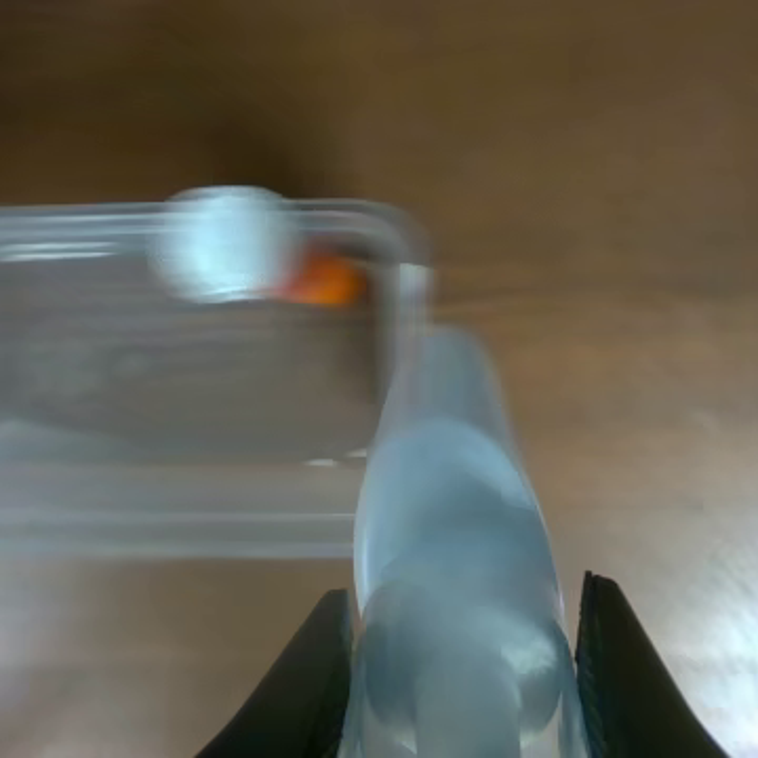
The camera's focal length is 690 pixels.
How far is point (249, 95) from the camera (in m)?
0.34
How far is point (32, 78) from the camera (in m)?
0.35
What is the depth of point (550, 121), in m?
0.33
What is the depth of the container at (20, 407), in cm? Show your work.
Real size ≈ 19.0 cm
Edges: (94, 207), (94, 554)
Size in the image = 554 - 207 = 347 px
Depth = focal length × real size / size in the image = 690 × 19.0 / 347 = 37.8 cm
